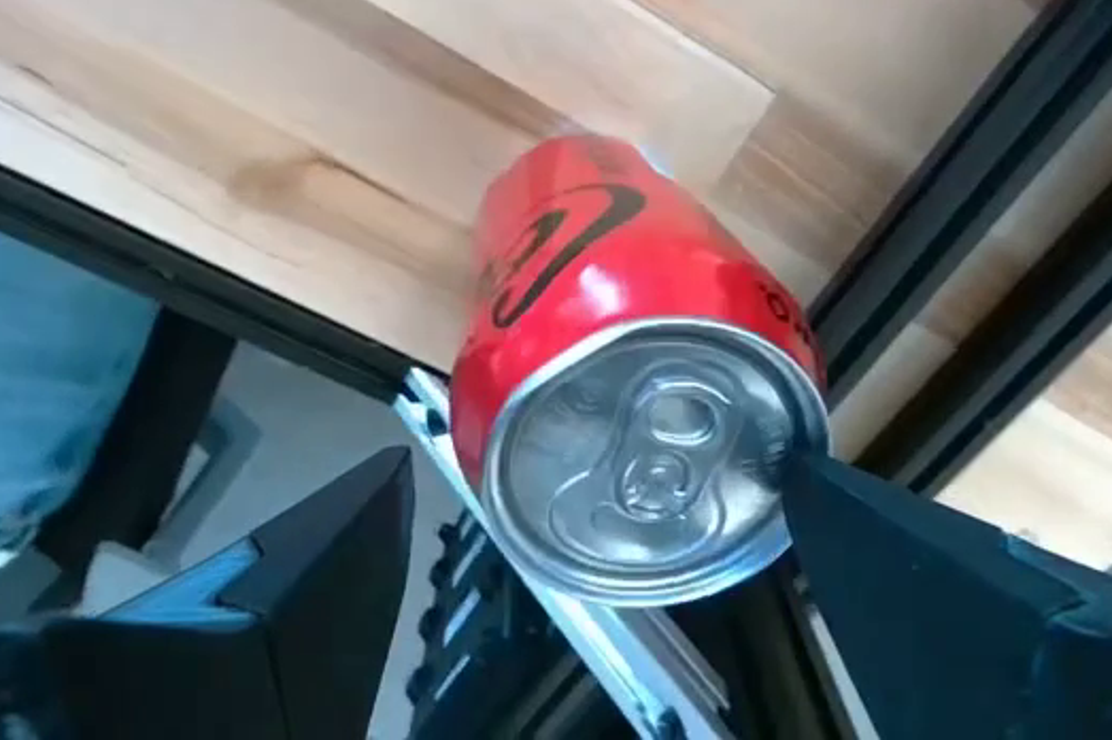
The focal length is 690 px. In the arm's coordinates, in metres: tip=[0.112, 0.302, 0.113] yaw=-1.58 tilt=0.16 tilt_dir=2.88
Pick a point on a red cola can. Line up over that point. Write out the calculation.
Red cola can: pixel (638, 407)
Going straight down, the gripper lands at: (618, 472)
Offset right in the image ~ 0.003 m
Offset up in the image ~ 0.012 m
Image right, in the arm's axes = (cos(yaw), sin(yaw)) = (cos(-1.58), sin(-1.58)) = (-0.009, -1.000)
Image up, in the arm's axes = (-sin(yaw), cos(yaw)) = (1.000, -0.009)
Move = offset right * image right + offset up * image up = 0.003 * (-0.009, -1.000) + 0.012 * (1.000, -0.009) = (0.012, -0.003) m
Target = tip + move = (0.112, 0.302) + (0.012, -0.003) = (0.124, 0.299) m
Distance to move = sqrt(0.012**2 + (-0.003)**2) = 0.012 m
Lined up already (within 0.02 m)? 0.012 < 0.02, so yes
